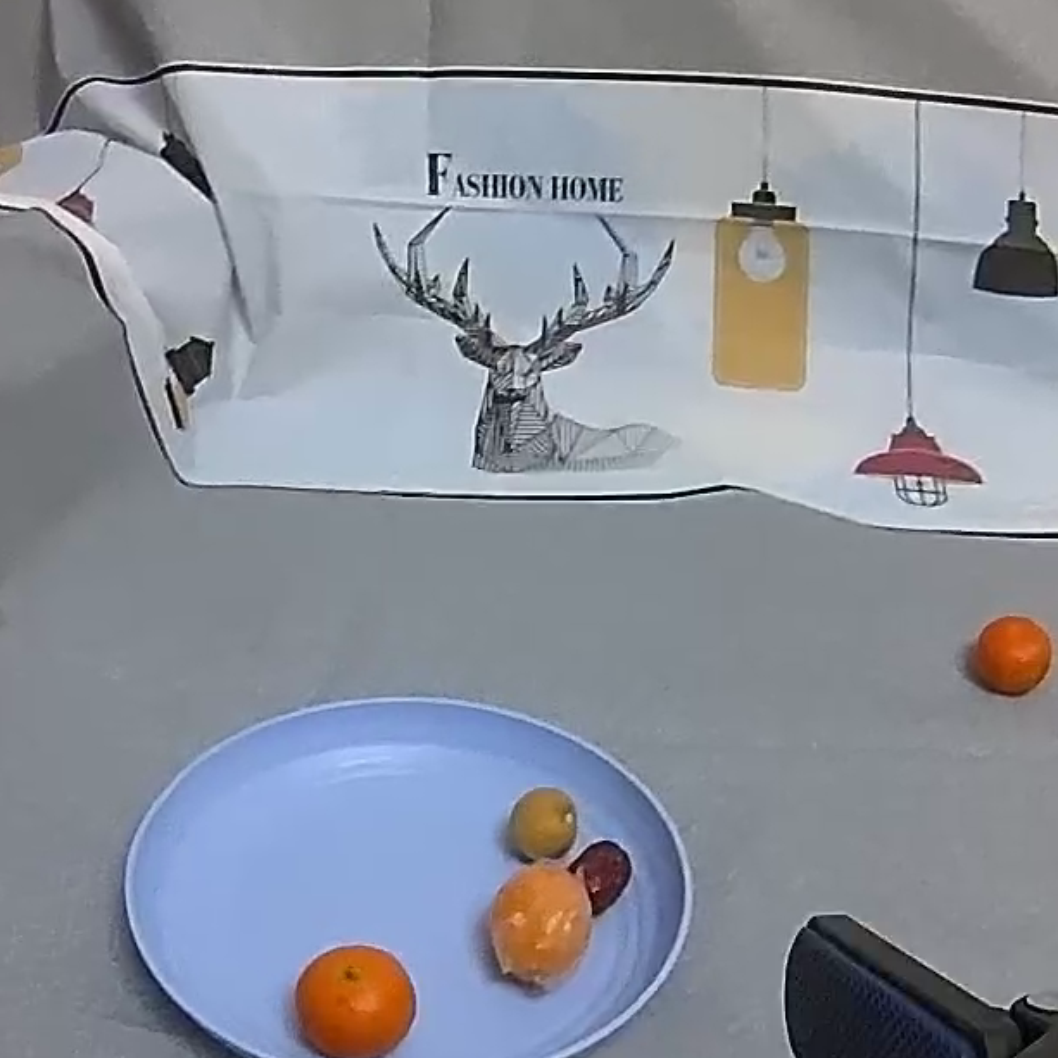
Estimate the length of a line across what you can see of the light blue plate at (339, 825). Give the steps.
True span ≈ 19.6 cm
Opposite edges: (126, 899), (689, 899)
Apparent span = 689 − 126 = 563 px
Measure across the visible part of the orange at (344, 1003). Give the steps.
True span ≈ 3.7 cm
Opposite edges: (295, 1003), (415, 1003)
Apparent span = 415 − 295 = 120 px
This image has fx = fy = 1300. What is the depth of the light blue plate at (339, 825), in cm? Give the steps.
Depth = focal length × true span ÷ apparent span = 1300 × 19.6 ÷ 563 = 45.3 cm
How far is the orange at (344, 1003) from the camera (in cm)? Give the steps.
Depth = focal length × true span ÷ apparent span = 1300 × 3.7 ÷ 120 = 40.1 cm
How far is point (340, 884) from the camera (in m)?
0.467
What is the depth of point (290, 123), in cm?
79.2
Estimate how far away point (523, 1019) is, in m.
0.408
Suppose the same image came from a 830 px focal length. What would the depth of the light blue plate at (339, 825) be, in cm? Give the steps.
Depth = focal length × true span ÷ apparent span = 830 × 19.6 ÷ 563 = 28.9 cm
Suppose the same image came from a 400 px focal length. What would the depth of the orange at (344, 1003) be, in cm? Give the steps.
Depth = focal length × true span ÷ apparent span = 400 × 3.7 ÷ 120 = 12.3 cm
